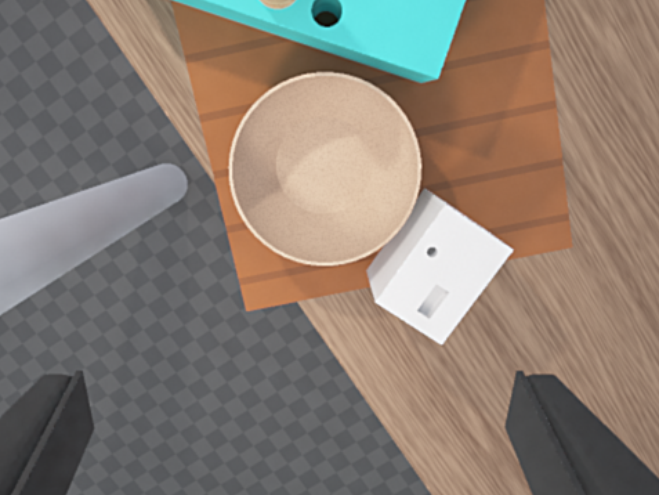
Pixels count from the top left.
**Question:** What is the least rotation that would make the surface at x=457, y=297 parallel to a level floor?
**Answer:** 0°.

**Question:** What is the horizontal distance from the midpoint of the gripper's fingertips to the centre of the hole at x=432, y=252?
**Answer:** 7.6 cm.

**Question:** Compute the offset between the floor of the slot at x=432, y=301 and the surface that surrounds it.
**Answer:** 0.7 cm.

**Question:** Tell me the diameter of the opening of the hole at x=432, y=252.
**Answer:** 0.7 cm.

